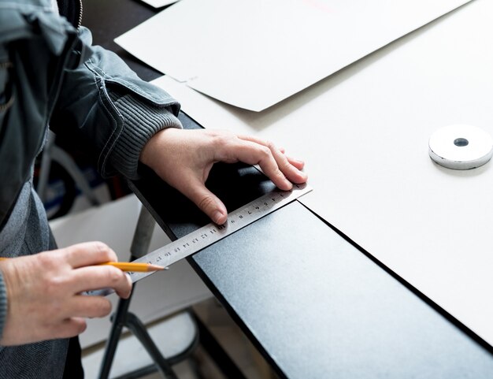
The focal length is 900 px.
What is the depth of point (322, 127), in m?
0.92
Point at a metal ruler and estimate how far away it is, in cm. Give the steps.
Pixel: (213, 232)
Opposite edges: (86, 294), (308, 185)
Size in pixels = √((308 − 86)² + (294 − 185)²) = 247 px
True size ≈ 22.8 cm
Distance from the camera = focal length × true size ÷ size in pixels = 900 × 22.8 ÷ 247 = 83.1 cm
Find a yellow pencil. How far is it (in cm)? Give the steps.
Pixel: (135, 266)
Opposite edges: (101, 263), (164, 269)
Size in pixels = √((164 − 101)² + (269 − 263)²) = 63 px
True size ≈ 5.5 cm
Distance from the camera = focal length × true size ÷ size in pixels = 900 × 5.5 ÷ 63 = 78.6 cm
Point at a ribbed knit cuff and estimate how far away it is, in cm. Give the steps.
Pixel: (137, 131)
Opposite edges: (120, 172), (149, 104)
Size in pixels = √((149 − 120)² + (172 − 104)²) = 74 px
True size ≈ 7.3 cm
Distance from the camera = focal length × true size ÷ size in pixels = 900 × 7.3 ÷ 74 = 88.8 cm
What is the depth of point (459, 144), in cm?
86.2
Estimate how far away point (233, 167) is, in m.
0.89
